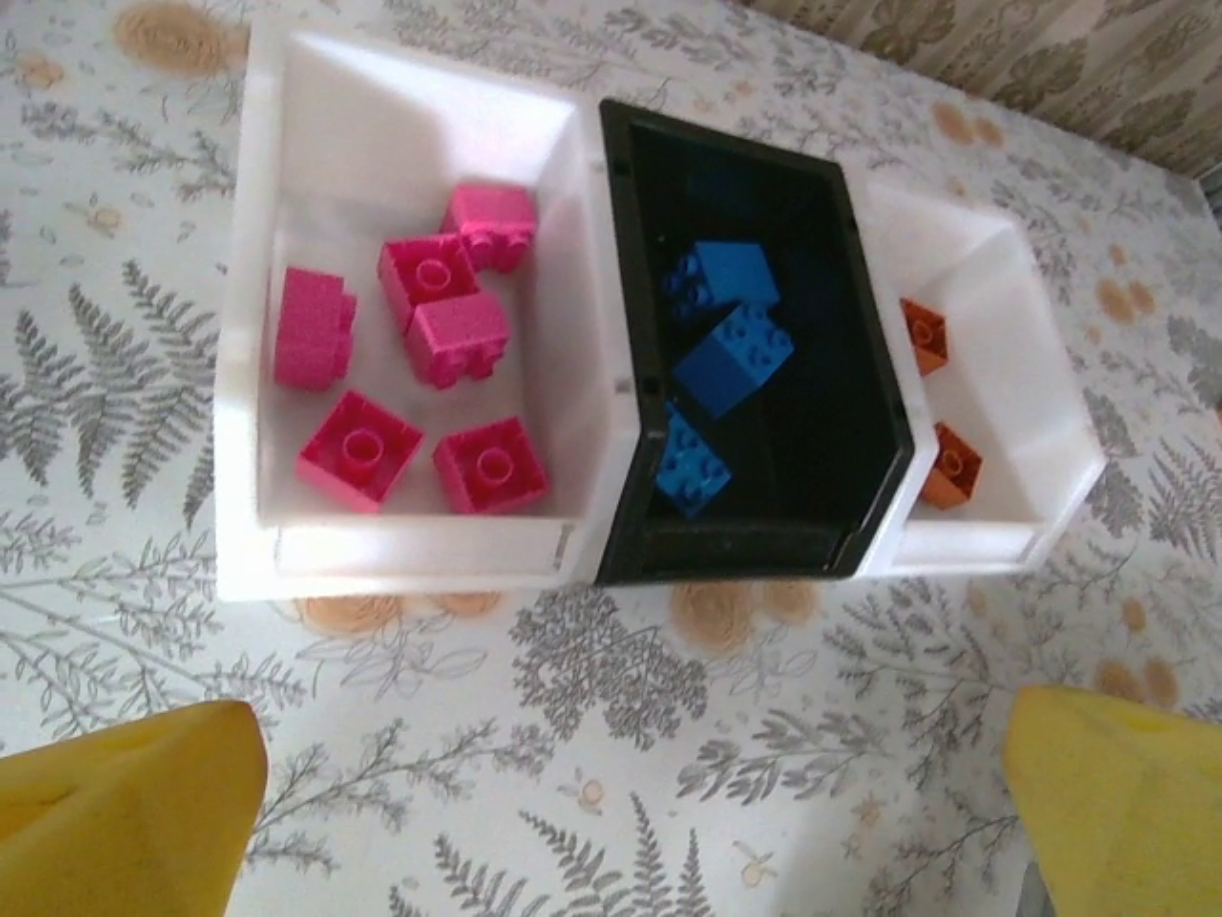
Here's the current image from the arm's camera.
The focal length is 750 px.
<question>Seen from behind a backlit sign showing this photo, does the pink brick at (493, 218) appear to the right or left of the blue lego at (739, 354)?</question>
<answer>Right.</answer>
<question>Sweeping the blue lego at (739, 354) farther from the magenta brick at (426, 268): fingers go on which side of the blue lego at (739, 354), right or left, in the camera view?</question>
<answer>Left.</answer>
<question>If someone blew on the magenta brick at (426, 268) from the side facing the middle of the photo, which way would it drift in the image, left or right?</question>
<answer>Left.</answer>
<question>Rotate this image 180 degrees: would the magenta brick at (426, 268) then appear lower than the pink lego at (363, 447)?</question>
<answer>Yes.</answer>
